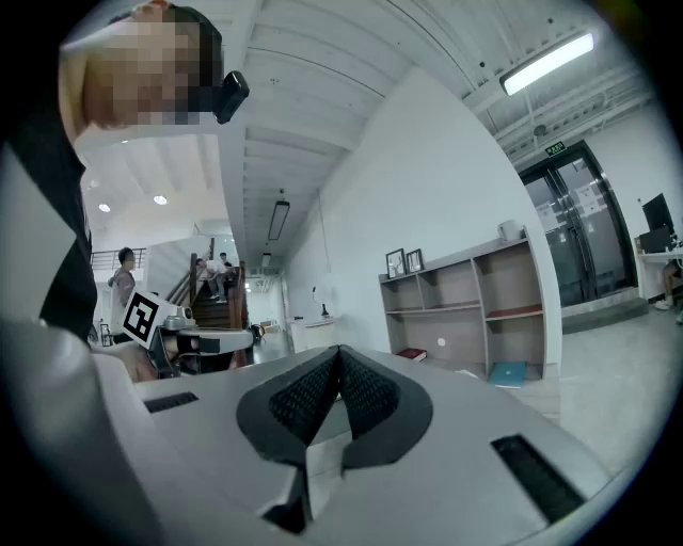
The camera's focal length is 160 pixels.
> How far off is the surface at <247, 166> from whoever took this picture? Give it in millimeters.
1589 millimeters.
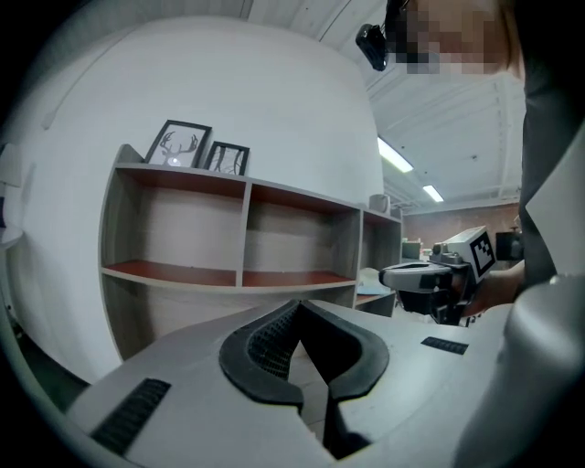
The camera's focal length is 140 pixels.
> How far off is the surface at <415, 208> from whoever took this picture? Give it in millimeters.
3752 millimeters.
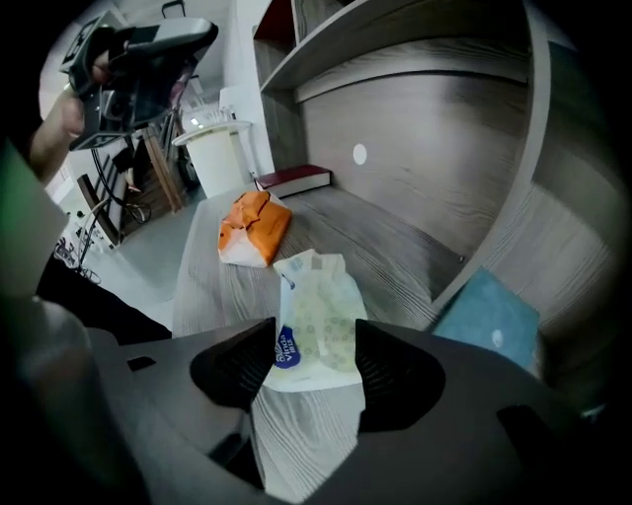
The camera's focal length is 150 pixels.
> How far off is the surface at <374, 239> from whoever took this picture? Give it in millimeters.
254 millimeters.
